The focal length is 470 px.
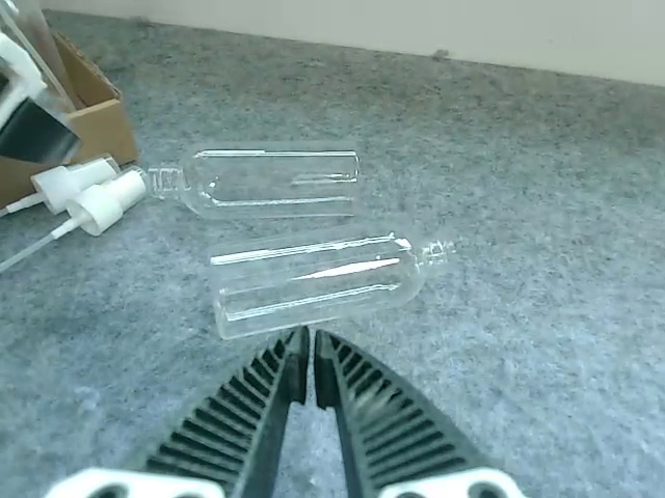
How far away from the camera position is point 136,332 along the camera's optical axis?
21.2cm

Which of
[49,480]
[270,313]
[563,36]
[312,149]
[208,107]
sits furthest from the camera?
[563,36]

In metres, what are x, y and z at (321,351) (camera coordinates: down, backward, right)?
(0.026, -0.119, -0.006)

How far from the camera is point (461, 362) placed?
0.682 ft

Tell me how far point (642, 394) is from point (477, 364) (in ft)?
0.231

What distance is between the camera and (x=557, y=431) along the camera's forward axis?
0.619ft

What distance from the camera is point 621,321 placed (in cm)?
22.7

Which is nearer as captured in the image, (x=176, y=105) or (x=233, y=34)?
(x=176, y=105)

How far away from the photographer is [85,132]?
25.8cm

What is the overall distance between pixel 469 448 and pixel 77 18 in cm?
49.6

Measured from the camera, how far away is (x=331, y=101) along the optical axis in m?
0.348

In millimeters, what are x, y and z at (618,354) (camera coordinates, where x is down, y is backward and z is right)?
(48, -214, 125)

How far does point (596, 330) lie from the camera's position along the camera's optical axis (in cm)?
22.2

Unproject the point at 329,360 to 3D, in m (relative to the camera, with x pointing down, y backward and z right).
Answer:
(0.027, -0.115, -0.004)

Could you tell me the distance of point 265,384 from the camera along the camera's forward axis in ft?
0.340

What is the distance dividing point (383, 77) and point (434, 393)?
26.6cm

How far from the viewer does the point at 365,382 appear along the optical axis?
0.342 feet

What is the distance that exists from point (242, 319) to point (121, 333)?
5.4cm

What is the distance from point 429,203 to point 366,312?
0.089 m

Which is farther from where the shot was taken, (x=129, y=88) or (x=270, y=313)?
(x=129, y=88)

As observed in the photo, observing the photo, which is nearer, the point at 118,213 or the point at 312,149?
the point at 118,213

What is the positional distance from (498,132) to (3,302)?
12.16 inches

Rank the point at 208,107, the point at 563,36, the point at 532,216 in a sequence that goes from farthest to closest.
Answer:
the point at 563,36 > the point at 208,107 > the point at 532,216
